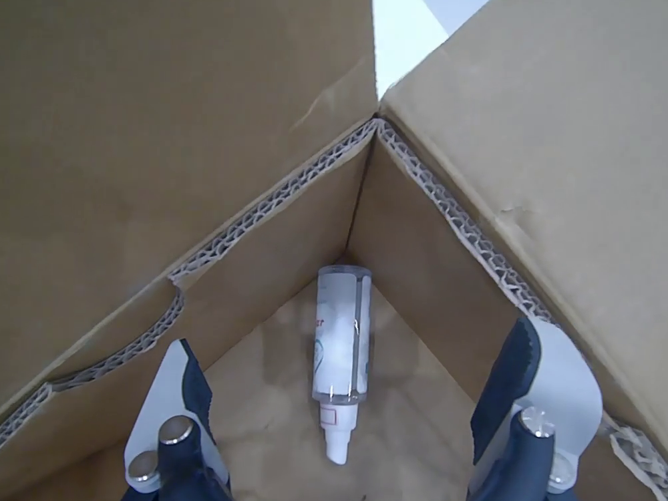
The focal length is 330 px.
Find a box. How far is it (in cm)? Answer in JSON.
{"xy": [621, 87], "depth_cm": 10.2}
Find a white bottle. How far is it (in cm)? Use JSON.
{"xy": [342, 335], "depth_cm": 20.8}
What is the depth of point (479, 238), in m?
0.115
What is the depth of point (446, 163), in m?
0.111
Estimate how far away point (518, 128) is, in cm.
10.8
